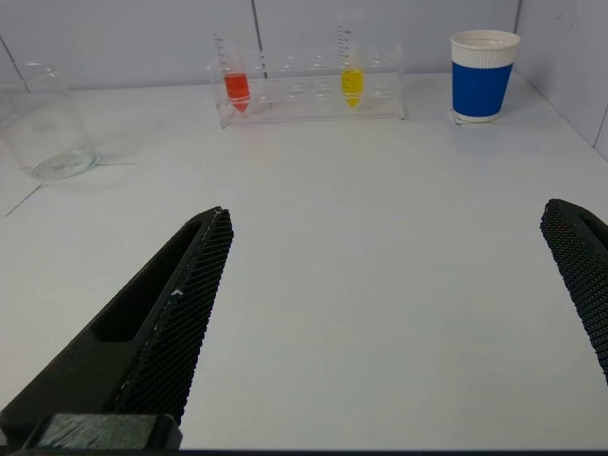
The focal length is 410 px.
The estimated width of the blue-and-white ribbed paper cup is 6.2 centimeters.
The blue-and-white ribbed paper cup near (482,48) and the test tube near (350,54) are 15.5 centimeters apart.
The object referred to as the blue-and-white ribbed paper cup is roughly 10.8 centimeters long.
